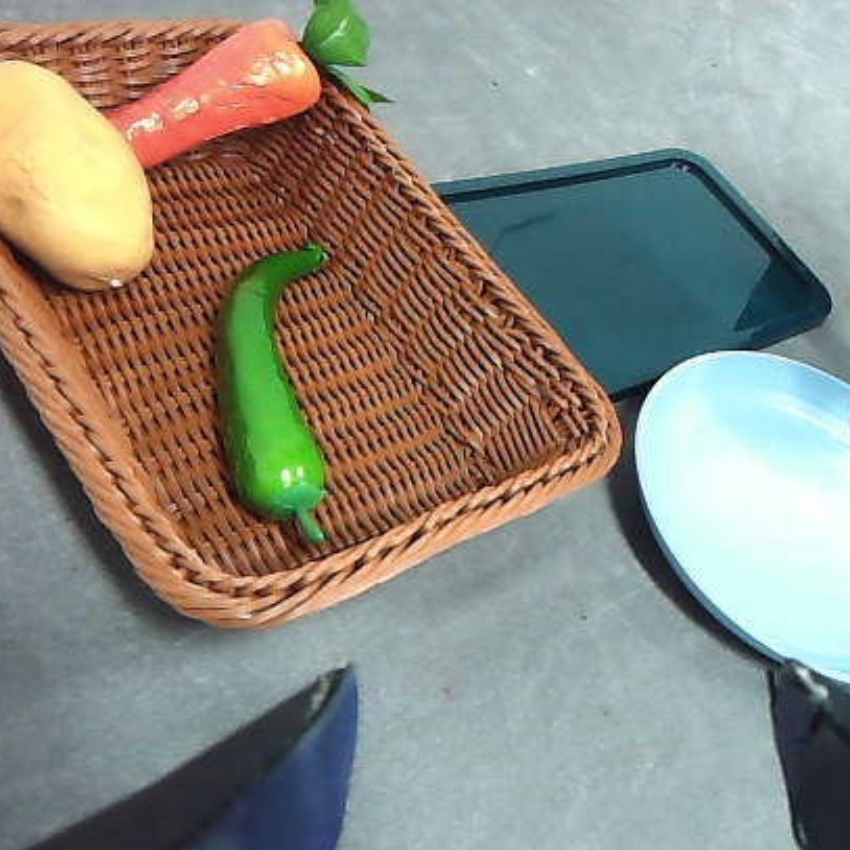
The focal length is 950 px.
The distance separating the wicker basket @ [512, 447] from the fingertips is 29.3 cm.
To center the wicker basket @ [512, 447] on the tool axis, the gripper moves 2.6 cm to the left and 5.0 cm down.
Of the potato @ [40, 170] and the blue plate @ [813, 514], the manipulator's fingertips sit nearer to the potato.
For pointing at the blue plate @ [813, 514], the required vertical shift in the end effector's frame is down.
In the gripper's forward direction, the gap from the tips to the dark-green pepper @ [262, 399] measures 24.3 cm.
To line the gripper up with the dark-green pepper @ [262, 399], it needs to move 11.7 cm to the left.
